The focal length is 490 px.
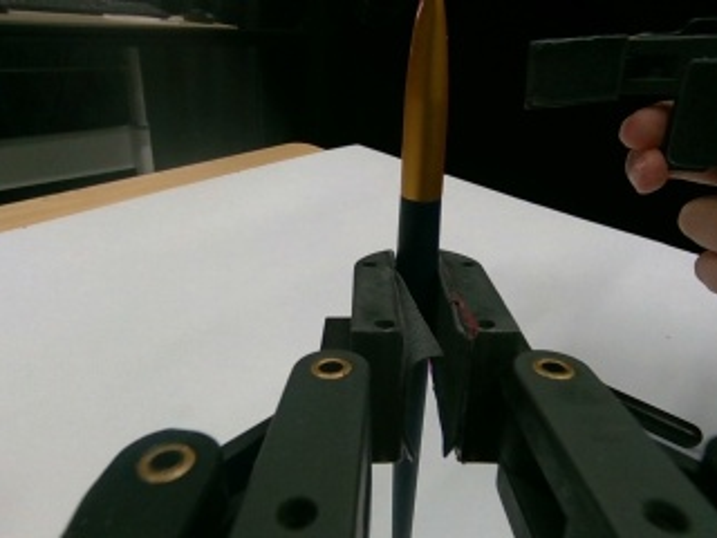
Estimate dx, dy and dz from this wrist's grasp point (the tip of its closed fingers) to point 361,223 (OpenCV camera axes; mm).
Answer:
(-9, -47, 319)

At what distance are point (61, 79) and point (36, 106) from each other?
11.0cm

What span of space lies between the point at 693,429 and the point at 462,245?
217 millimetres

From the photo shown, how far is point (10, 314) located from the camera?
27.7 cm

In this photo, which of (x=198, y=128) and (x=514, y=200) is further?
(x=198, y=128)

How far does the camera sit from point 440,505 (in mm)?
199

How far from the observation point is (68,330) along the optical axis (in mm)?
271

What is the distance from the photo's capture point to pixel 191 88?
203.7 cm

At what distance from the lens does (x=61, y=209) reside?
0.439 metres

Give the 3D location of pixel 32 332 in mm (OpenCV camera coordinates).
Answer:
(-179, 35, 267)

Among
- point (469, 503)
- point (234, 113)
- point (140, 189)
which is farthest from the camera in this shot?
point (234, 113)

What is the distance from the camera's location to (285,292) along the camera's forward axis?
1.069 ft

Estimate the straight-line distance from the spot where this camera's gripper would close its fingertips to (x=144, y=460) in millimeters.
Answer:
69

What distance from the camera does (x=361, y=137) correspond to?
1.568m

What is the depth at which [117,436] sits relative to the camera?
214 mm

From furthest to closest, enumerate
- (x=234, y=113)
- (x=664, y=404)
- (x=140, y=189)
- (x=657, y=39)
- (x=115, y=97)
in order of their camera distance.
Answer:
(x=234, y=113) → (x=115, y=97) → (x=140, y=189) → (x=664, y=404) → (x=657, y=39)

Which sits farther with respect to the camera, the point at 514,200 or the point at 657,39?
the point at 514,200

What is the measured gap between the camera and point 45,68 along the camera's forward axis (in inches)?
56.93

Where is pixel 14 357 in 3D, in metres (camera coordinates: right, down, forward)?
(-0.176, 0.045, 0.249)

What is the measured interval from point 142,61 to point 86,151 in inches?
13.70

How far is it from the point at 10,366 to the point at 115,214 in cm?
18.6

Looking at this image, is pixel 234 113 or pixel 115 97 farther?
pixel 234 113

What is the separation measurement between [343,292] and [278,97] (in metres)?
1.281

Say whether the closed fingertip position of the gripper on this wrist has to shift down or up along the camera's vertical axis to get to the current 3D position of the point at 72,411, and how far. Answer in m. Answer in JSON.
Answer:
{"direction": "down", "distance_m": 0.059}

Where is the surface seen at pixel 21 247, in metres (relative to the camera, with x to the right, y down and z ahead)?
(-0.237, -0.015, 0.341)

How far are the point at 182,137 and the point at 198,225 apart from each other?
177.6 centimetres

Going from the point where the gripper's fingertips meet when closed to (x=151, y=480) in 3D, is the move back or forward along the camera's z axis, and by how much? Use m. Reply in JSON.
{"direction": "back", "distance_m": 0.059}
